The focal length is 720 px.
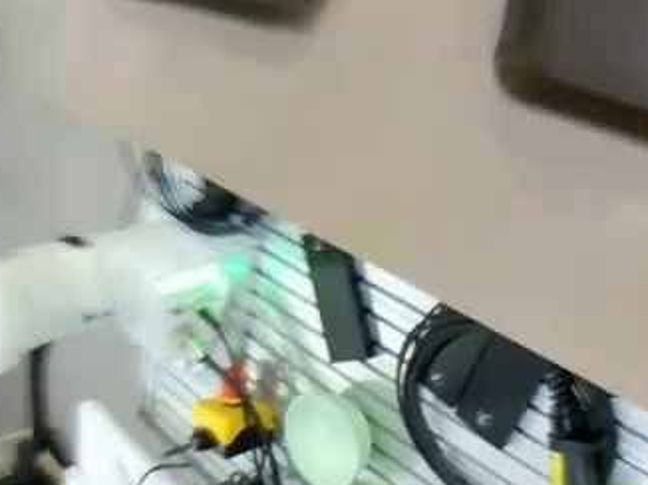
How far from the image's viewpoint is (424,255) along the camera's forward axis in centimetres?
56.9

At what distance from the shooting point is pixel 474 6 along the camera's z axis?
48.9cm

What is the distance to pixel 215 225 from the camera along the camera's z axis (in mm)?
853

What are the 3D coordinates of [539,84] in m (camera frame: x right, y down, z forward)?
(0.141, -0.107, 0.459)

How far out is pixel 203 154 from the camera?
2.618 ft

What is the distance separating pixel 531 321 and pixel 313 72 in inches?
11.48

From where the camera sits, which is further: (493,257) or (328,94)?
(328,94)

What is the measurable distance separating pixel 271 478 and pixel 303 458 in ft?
0.26

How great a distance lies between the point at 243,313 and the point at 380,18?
46.9 cm

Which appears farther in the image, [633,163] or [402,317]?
[402,317]

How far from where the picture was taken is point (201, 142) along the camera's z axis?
31.24 inches

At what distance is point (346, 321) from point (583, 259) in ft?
1.09

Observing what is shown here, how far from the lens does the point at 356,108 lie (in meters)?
0.60

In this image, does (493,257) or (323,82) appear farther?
(323,82)

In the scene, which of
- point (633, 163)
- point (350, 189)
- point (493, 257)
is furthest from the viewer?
point (350, 189)

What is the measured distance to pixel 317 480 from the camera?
2.664 feet

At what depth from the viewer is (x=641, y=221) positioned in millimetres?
421

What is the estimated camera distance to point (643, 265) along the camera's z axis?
1.396 feet

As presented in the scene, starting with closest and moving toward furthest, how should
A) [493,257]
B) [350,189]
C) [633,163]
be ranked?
[633,163] → [493,257] → [350,189]

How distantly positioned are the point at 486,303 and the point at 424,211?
8.7 centimetres

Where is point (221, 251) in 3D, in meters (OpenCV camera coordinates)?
(-0.125, 0.010, 0.877)

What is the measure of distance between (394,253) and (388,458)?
0.32 metres

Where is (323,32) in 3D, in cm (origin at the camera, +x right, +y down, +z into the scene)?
(-0.2, -18.1, 60.8)
